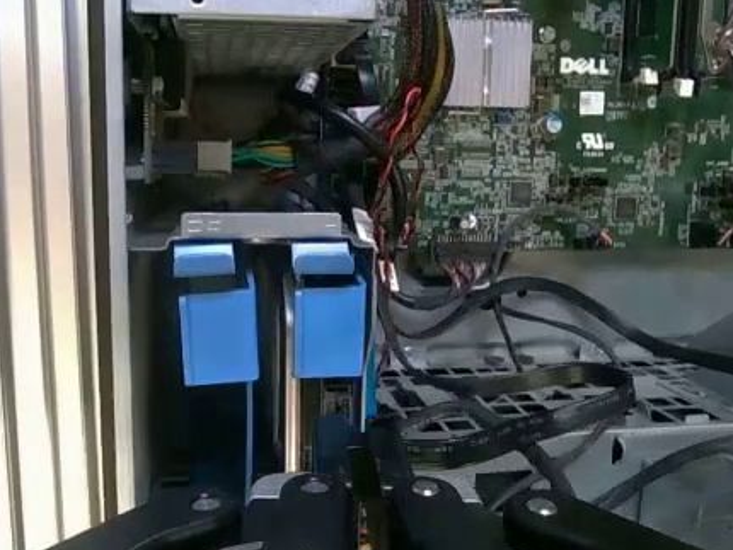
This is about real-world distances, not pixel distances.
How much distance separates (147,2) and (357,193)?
0.132 m

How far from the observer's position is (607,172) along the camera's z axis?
14.04 inches

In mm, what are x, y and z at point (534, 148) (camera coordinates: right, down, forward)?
(83, -63, 344)

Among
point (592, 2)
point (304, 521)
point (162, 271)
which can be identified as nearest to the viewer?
point (304, 521)

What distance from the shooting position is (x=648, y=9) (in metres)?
0.329

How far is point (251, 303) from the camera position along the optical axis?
0.186 m

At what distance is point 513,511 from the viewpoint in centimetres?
10.6

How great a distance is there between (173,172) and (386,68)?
0.511 ft

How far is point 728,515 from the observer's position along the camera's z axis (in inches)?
9.66

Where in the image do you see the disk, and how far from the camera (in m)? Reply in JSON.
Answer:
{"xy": [324, 314], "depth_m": 0.190}

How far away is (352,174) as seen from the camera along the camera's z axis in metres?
0.270

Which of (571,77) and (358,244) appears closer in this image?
(358,244)

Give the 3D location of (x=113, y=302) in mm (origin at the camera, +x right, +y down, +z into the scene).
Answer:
(-63, 7, 164)

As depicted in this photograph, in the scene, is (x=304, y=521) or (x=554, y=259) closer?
(x=304, y=521)

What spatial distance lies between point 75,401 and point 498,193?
0.233 metres

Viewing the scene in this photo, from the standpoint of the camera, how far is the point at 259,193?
0.854 feet

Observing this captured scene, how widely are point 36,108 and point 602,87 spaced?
277 mm

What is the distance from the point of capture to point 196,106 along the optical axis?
29.8 cm
